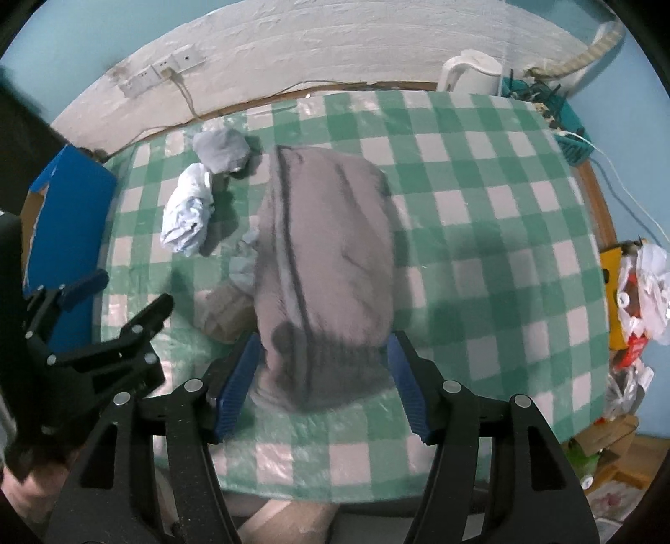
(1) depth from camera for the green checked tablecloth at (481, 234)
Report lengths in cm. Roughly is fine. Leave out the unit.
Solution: 21
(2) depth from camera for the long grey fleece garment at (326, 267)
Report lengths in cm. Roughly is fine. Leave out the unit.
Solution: 18
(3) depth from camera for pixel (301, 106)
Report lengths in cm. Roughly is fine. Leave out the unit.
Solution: 25
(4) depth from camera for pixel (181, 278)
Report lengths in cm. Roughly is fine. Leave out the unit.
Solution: 24
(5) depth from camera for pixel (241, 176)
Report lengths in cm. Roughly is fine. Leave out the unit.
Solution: 25
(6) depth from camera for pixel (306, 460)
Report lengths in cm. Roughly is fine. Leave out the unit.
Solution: 17
